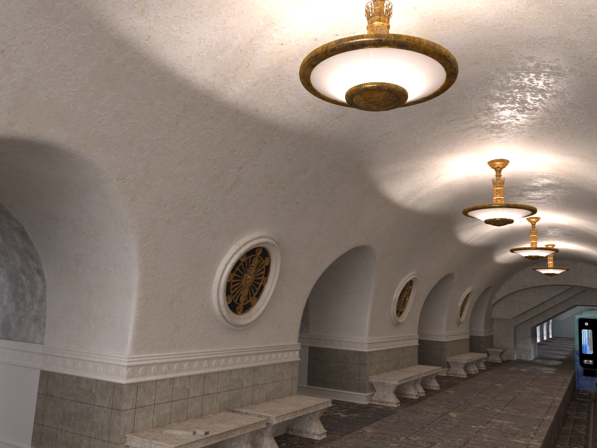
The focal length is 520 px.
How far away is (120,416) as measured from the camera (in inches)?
191

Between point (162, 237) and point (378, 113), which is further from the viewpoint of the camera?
point (378, 113)

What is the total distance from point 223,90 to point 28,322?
354 cm

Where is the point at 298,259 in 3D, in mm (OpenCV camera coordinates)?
(4, 505, 7287)

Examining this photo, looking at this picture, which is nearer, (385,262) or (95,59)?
(95,59)

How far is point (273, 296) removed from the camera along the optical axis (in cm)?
703

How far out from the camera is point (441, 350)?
15161 millimetres

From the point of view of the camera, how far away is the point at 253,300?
660cm

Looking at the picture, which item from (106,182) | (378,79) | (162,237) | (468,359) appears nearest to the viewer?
(378,79)

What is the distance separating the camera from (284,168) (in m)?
5.78

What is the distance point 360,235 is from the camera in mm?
8391

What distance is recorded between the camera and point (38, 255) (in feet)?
18.3

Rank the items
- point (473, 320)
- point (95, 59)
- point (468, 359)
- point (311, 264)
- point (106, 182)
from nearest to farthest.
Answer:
point (95, 59), point (106, 182), point (311, 264), point (468, 359), point (473, 320)

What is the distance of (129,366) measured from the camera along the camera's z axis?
4.92 metres

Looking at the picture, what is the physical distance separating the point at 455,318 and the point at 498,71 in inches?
496

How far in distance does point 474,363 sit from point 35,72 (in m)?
15.8

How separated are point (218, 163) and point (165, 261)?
1.12 metres

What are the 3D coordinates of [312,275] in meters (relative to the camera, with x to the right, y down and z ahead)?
(0.21, 0.77, 7.77)

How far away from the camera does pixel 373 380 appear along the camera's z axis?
9950 millimetres

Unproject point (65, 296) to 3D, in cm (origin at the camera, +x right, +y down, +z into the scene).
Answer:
(-246, 76, 547)

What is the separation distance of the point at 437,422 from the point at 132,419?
17.9 feet

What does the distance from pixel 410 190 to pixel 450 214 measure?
2.34m
